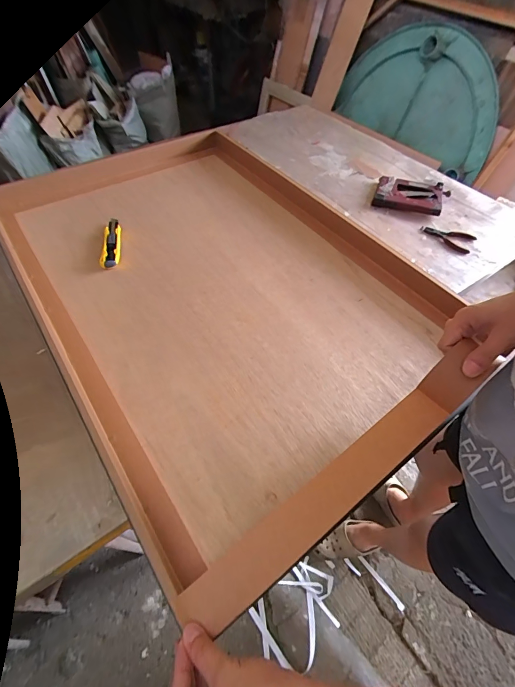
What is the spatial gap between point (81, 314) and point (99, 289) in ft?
0.208

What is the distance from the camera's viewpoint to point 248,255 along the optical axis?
704mm

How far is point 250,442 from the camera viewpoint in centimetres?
45.9

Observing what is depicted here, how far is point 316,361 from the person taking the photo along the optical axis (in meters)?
0.545

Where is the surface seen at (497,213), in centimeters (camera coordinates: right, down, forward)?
(61.6, -33.4, 85.9)

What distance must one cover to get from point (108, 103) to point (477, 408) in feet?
6.606

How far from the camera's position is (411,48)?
157.6 centimetres

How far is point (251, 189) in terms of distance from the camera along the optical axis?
2.735 ft

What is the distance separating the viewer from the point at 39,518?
40.6 centimetres

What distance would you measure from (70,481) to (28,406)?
13.8cm

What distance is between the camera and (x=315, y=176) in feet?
3.053

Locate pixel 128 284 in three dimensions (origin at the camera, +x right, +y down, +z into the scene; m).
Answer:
(-0.252, -0.114, 0.625)

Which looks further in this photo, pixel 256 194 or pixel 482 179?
pixel 482 179

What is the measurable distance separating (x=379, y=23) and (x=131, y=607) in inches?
103.66

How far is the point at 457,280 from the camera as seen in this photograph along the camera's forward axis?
697 mm

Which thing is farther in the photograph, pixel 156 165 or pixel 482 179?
pixel 482 179

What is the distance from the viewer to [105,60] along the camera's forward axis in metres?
1.773

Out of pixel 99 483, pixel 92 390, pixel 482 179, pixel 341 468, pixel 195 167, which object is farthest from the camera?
pixel 482 179

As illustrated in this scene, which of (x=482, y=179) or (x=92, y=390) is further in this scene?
(x=482, y=179)

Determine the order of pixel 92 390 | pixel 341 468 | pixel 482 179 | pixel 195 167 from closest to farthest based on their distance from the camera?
1. pixel 341 468
2. pixel 92 390
3. pixel 195 167
4. pixel 482 179

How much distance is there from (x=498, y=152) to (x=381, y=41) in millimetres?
838

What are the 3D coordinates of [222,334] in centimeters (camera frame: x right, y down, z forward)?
(-6.2, -1.5, 56.5)

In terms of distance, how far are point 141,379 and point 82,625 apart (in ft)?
3.021
